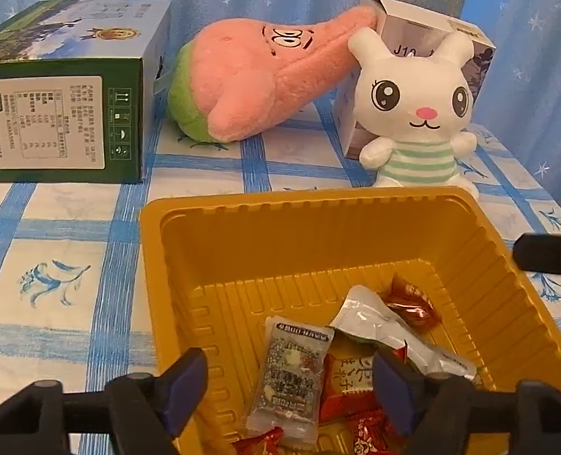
How much farther the grey box seen at (423, 25) is than the spot at (387, 202) from the camera: 6.4 centimetres.
How much farther the white rabbit plush seen at (416, 110) is than the silver packet seen at (382, 325) from the camera: 8.7 centimetres.
How much farther the pink plush seen at (258, 76) is than the green box seen at (53, 93) from the camera: 9.0 centimetres.
